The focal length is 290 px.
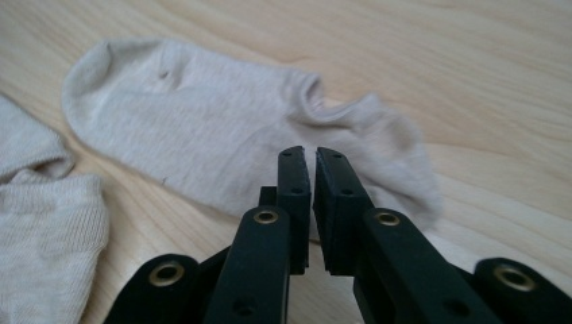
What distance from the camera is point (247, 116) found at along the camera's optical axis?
0.14 metres

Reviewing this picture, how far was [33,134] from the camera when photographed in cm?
13.4

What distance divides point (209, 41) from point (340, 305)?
15.4cm

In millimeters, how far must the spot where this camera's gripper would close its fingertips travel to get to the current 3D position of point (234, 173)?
31

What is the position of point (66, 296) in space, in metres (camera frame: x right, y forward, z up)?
(-0.071, 0.095, -0.044)

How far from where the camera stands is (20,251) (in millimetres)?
103

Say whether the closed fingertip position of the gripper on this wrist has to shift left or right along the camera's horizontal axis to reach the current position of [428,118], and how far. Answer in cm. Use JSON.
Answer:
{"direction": "right", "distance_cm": 6.3}

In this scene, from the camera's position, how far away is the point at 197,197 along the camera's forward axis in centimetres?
12.4

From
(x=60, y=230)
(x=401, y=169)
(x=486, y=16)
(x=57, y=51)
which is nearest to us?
(x=60, y=230)

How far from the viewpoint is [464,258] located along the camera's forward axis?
0.11 meters

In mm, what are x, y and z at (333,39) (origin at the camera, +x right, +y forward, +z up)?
(29, 174, 73)

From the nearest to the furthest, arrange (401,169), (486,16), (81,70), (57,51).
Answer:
(401,169)
(81,70)
(57,51)
(486,16)

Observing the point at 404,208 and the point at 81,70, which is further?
the point at 81,70

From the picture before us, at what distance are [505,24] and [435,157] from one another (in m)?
0.12

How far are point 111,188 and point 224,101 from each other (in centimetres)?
6.4

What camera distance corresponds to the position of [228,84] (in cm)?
15.2

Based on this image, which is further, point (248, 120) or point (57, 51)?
point (57, 51)

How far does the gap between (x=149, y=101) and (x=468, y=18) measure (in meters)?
0.20

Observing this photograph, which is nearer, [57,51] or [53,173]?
[53,173]

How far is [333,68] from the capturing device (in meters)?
0.16

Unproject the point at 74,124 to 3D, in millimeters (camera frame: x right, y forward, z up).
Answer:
(-102, 141, 18)

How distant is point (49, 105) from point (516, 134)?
9.23 inches

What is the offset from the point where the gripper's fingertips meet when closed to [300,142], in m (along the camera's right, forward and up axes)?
(-0.002, 0.017, 0.015)

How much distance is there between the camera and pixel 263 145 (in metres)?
0.13

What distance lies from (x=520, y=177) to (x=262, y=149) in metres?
0.12

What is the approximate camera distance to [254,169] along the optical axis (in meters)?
0.12

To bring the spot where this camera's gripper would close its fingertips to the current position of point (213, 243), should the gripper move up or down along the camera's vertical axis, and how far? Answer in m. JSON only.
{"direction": "down", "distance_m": 0.026}
